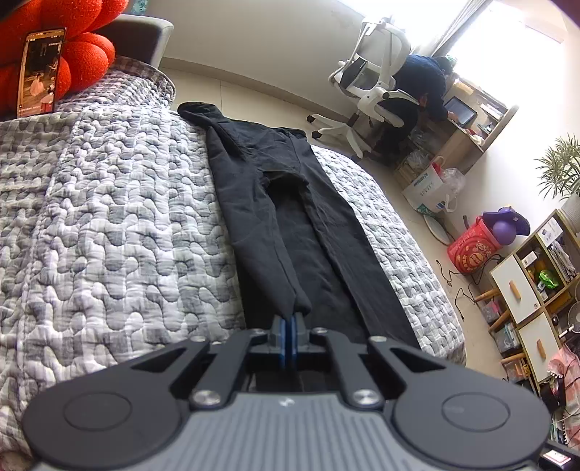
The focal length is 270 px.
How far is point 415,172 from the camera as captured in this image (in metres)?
1.893

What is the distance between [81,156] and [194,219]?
16.7cm

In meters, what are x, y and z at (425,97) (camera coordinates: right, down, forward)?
(0.996, -1.124, 1.516)

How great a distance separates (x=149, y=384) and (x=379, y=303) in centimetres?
30.1

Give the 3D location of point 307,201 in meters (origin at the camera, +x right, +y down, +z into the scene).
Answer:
(0.030, -0.073, 0.372)

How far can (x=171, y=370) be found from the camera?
0.072m

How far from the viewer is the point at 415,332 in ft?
1.081

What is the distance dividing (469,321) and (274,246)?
1.550 m

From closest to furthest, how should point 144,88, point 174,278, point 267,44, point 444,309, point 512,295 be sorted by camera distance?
point 174,278, point 444,309, point 144,88, point 512,295, point 267,44

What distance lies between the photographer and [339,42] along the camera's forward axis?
168.9 cm

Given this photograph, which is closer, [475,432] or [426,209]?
[475,432]

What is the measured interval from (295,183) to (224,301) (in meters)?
0.216

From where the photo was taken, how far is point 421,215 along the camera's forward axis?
6.036 ft

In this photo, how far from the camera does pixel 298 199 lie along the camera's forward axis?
36.9 centimetres

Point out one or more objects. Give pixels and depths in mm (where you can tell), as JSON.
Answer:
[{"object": "cabinet", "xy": [525, 286]}, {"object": "phone", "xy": [41, 73]}, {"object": "red plush cushion", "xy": [73, 47]}, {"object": "grey quilted bed", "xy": [108, 217], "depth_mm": 213}, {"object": "white office chair", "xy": [369, 79], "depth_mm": 1460}]

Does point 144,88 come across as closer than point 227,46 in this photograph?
Yes

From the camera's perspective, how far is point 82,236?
188mm

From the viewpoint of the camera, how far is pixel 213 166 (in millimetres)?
329
